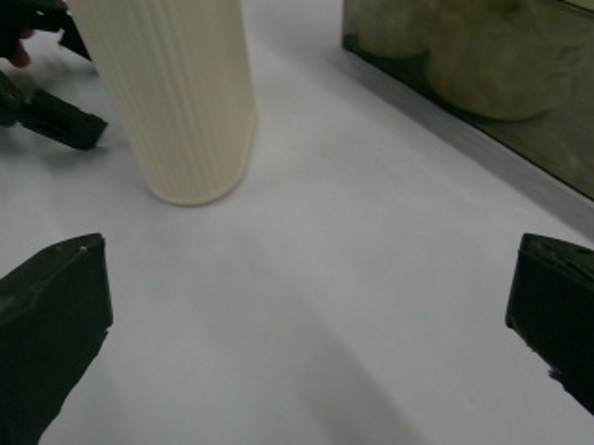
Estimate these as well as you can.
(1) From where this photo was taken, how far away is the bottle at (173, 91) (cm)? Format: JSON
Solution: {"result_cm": 16.2}
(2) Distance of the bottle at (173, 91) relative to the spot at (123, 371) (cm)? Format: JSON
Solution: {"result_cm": 11.5}
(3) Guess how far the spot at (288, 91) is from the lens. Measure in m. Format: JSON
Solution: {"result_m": 0.264}
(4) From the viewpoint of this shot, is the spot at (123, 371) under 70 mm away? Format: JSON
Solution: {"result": false}
